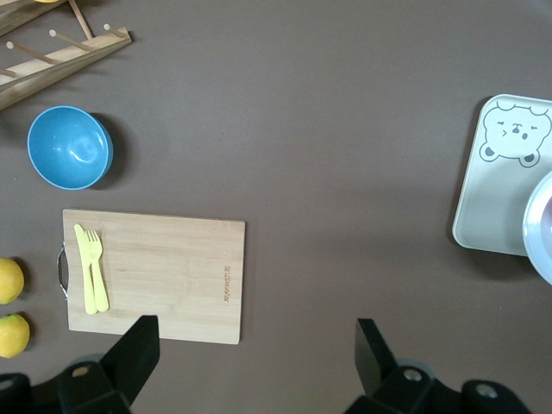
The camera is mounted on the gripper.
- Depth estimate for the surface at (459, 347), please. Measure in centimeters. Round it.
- about 64 centimetres
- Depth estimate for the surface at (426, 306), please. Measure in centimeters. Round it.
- about 63 centimetres
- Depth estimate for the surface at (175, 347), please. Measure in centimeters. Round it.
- about 65 centimetres
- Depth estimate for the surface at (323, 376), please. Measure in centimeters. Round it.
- about 66 centimetres
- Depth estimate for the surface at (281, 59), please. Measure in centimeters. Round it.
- about 56 centimetres
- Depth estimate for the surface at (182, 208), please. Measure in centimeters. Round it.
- about 60 centimetres
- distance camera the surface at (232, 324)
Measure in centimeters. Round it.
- about 63 centimetres
